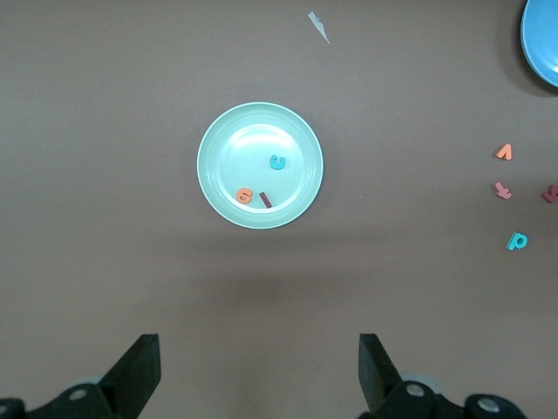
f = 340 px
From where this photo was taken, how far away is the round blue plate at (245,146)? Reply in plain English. From the look of it, the round blue plate at (245,146) is 21 inches from the camera.
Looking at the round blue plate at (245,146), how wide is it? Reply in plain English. Width-wise, the round blue plate at (245,146) comes in at 8 inches.
